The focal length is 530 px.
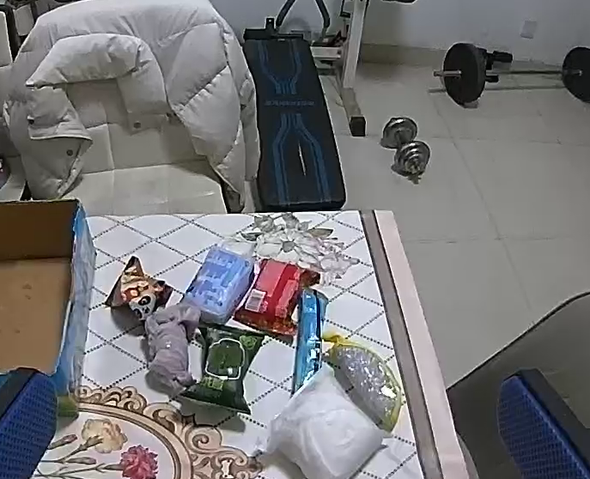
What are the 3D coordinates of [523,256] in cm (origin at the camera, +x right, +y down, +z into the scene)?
(77.9, 6.2, 168.9)

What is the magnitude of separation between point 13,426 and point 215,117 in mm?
1094

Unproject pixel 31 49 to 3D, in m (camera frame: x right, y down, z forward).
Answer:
(-0.564, -0.404, 0.980)

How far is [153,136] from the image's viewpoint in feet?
3.917

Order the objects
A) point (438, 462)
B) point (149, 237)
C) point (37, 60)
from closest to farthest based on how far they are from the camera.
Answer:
point (438, 462)
point (149, 237)
point (37, 60)

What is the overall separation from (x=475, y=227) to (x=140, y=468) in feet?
4.931

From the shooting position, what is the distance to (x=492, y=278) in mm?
1614

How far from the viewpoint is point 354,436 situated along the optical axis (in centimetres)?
51.1

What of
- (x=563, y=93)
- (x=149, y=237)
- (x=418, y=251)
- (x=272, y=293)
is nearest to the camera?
(x=272, y=293)

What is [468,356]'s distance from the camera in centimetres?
141.5

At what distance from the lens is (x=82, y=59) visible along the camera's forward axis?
999 mm

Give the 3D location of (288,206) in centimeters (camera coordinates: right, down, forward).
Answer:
(-2.1, -10.2, 163.6)

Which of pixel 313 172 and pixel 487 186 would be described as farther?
pixel 487 186

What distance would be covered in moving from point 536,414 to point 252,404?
512 millimetres

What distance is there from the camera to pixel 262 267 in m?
0.679

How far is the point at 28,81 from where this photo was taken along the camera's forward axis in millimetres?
977

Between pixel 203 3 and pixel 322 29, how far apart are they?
50.69 inches

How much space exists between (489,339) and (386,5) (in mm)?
1568

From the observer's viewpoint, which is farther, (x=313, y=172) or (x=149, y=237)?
(x=313, y=172)

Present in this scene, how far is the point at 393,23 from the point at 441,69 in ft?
1.162

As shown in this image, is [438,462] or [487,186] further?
[487,186]

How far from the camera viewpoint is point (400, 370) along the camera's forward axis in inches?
24.39

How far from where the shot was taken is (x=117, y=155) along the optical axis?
1.201 metres
